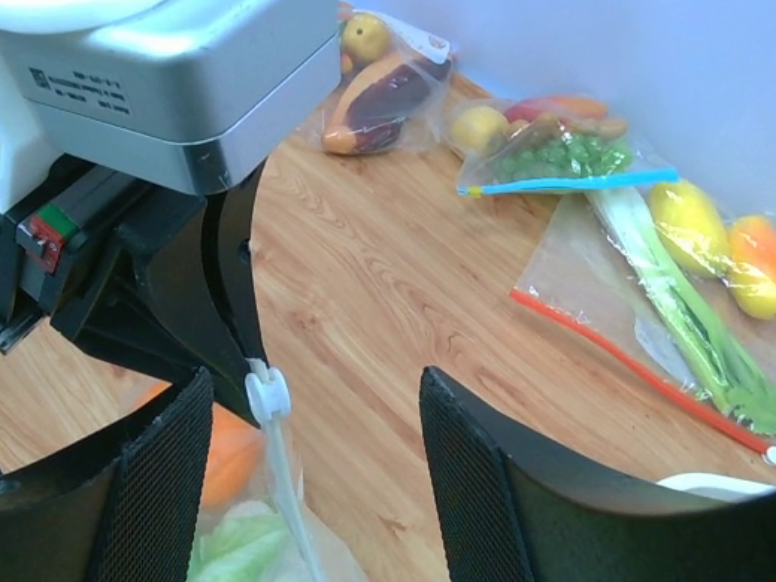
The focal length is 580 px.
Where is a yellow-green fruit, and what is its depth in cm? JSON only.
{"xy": [690, 226], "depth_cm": 57.9}
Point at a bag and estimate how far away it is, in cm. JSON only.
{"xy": [630, 266], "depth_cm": 58.1}
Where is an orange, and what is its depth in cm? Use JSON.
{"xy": [235, 452], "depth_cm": 36.3}
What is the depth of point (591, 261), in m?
0.57
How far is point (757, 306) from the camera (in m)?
0.55
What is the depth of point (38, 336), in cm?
51.3
